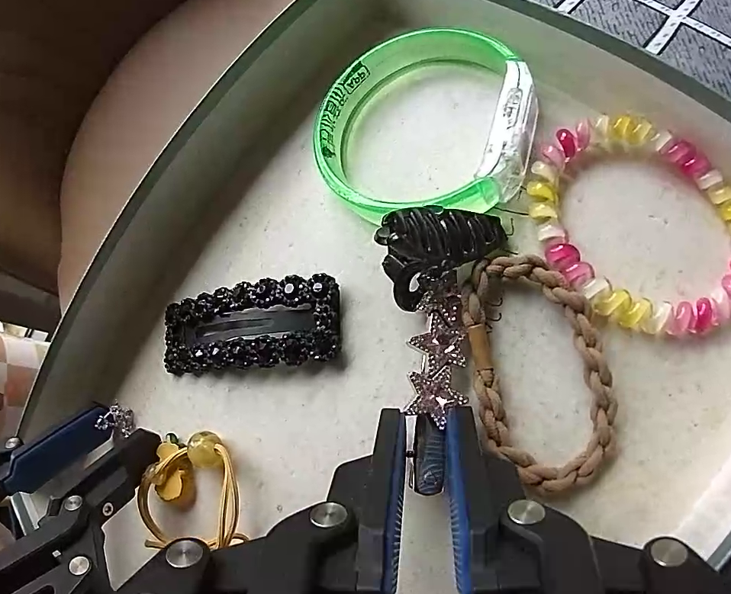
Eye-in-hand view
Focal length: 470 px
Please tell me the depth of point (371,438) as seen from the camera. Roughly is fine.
14 cm from the camera.
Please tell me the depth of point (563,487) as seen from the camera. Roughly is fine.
11 cm from the camera.
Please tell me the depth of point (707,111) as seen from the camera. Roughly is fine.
9 cm from the camera.
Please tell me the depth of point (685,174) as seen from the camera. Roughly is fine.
11 cm from the camera.
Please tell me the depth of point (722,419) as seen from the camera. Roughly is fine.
10 cm from the camera.
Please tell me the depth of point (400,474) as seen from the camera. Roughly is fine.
9 cm from the camera.
